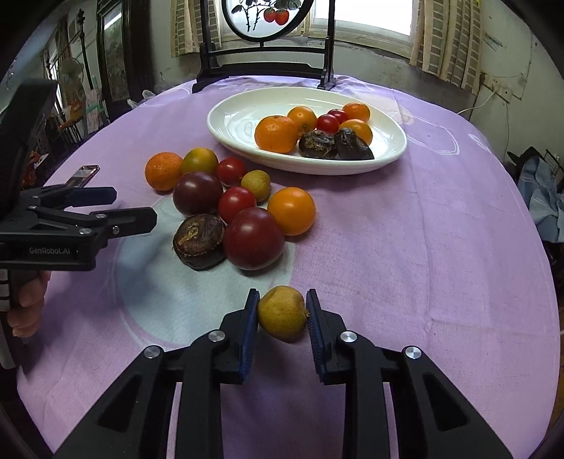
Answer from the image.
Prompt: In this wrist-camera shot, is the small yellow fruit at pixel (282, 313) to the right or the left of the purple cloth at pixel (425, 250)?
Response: left

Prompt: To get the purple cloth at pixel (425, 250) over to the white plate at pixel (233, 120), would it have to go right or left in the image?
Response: left

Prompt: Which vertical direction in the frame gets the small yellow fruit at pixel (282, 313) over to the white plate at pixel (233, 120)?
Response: up

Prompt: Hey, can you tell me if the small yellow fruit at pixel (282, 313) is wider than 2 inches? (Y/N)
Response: N

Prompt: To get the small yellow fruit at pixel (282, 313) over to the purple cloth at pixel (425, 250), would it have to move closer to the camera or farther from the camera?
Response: farther

